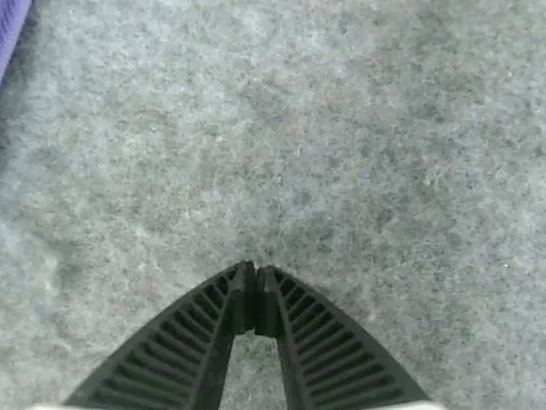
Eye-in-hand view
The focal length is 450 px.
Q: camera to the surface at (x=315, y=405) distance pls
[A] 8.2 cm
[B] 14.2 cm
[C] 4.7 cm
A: [A] 8.2 cm
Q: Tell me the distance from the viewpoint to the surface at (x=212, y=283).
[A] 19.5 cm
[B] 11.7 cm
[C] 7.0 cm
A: [B] 11.7 cm
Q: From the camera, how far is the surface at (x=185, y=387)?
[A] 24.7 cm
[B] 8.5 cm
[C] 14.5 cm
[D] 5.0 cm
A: [B] 8.5 cm
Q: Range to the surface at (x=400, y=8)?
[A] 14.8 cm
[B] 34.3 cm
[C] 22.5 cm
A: [A] 14.8 cm
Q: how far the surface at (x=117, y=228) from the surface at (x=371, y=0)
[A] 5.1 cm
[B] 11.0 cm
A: [B] 11.0 cm
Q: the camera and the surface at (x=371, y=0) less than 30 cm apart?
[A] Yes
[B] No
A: [A] Yes
